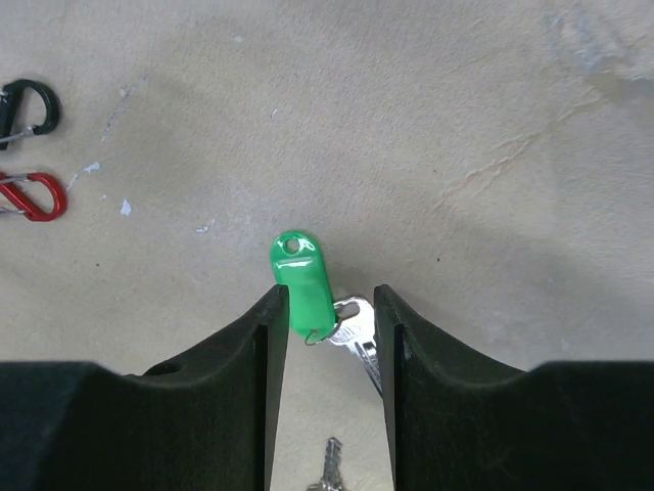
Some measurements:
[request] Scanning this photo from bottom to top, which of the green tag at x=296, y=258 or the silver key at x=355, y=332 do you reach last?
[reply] the green tag
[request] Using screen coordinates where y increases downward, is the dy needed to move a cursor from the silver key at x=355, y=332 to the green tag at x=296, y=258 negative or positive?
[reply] negative
